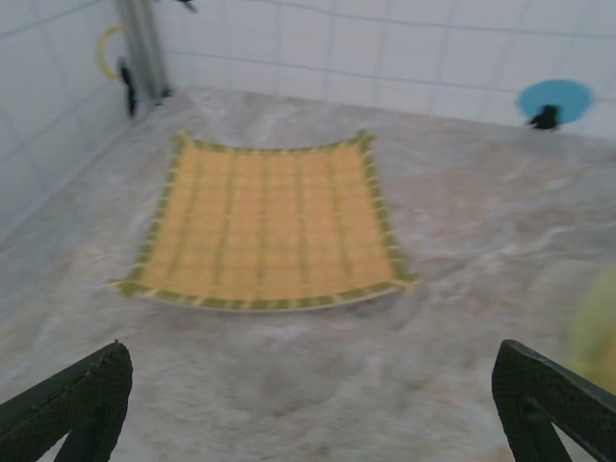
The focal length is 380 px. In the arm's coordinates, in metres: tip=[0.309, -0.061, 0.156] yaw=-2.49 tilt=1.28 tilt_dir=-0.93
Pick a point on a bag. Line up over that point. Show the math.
Bag: at (602, 322)
Where the gripper would land: below the image
Gap right in the image: about 0.228 m
Gap up in the image: about 0.111 m
Image right, in the arm's axes = (cos(yaw), sin(yaw)) = (cos(-2.49), sin(-2.49)) = (-0.795, -0.606)
Image up, in the arm's axes = (-sin(yaw), cos(yaw)) = (0.606, -0.795)
Move = gap right * image right + gap up * image up = 0.228 * (-0.795, -0.606) + 0.111 * (0.606, -0.795) = (-0.114, -0.226) m
Goal = tip + move = (0.309, -0.061) + (-0.114, -0.226) = (0.195, -0.287) m
Distance to move = sqrt((-0.114)^2 + (-0.226)^2) = 0.253 m
Lined up before moving (within 0.02 m)? 0.253 >= 0.02, so no
